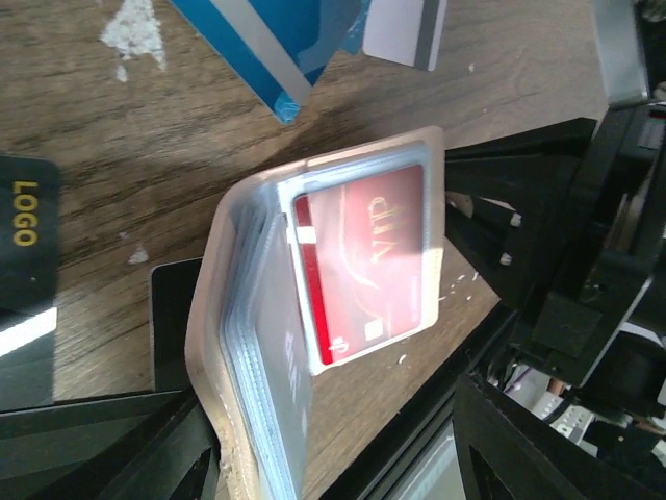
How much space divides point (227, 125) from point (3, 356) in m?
0.084

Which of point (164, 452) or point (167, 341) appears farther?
point (167, 341)

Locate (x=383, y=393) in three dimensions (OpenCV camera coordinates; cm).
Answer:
(3.1, 9.3, 27.1)

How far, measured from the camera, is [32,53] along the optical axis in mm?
85

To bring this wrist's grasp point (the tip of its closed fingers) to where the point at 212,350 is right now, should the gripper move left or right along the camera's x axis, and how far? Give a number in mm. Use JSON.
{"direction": "left", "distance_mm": 26}

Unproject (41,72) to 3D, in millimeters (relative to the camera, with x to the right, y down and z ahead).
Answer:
(-64, -39, 87)

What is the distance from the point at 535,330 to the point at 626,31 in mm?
92

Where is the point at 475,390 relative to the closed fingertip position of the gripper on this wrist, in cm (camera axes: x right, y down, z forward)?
(2.8, -0.7, -1.2)

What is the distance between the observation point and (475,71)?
0.222 meters

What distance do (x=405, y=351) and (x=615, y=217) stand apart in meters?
0.174

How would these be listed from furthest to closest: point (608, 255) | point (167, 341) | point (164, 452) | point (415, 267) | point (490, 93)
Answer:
point (490, 93) → point (415, 267) → point (167, 341) → point (608, 255) → point (164, 452)

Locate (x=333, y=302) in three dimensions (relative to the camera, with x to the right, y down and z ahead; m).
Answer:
(-0.002, 0.020, 0.166)

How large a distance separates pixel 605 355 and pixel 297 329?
388mm

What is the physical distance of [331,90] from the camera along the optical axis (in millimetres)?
150

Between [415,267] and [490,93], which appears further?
[490,93]

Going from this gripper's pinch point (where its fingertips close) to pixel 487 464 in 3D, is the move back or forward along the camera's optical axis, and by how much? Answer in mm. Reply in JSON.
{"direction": "back", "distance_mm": 17}

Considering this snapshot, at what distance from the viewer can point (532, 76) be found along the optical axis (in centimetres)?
28.3

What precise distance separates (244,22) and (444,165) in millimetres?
97

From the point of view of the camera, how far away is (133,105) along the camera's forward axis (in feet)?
0.336

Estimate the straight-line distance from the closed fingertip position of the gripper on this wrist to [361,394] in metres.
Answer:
0.162

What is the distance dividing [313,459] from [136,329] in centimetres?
15.0

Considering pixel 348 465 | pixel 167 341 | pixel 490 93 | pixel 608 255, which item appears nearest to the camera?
pixel 608 255

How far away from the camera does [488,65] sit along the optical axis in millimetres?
232

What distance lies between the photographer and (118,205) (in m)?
0.107

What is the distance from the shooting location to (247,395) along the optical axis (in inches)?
3.50

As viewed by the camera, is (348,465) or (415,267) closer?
(415,267)

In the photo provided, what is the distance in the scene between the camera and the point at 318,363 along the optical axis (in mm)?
175
